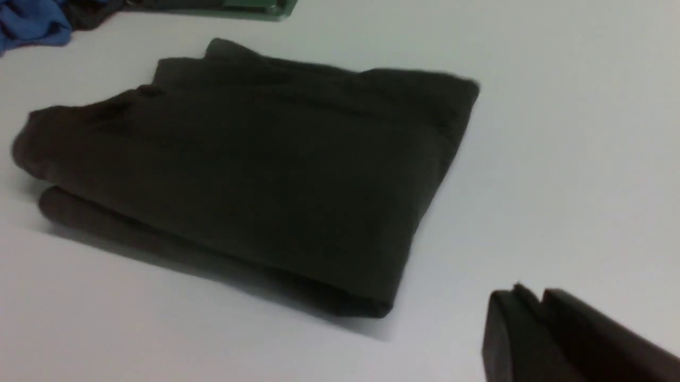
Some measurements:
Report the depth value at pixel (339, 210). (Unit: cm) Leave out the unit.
34.3
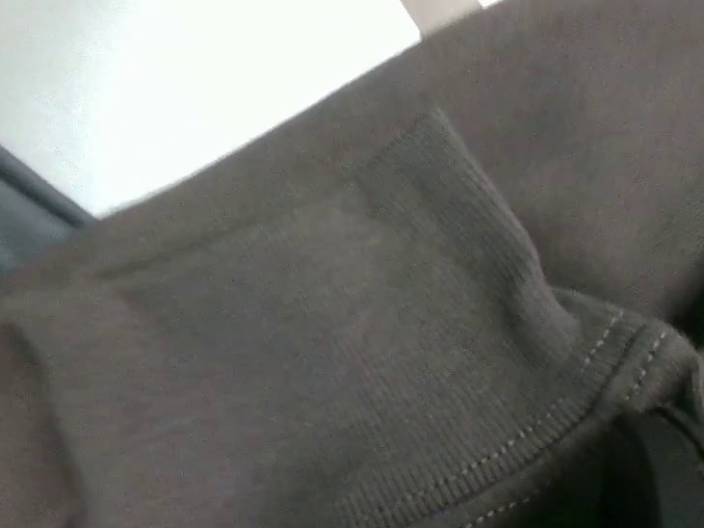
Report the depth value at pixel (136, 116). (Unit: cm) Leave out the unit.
16.0
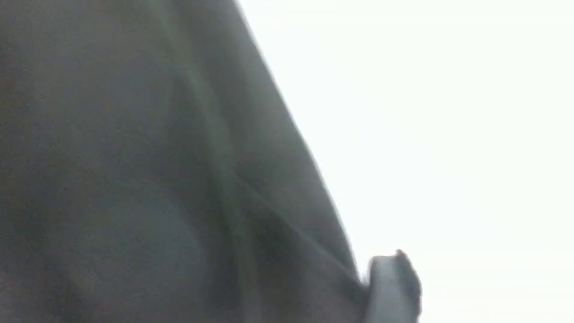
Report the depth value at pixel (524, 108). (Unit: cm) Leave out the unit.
20.2
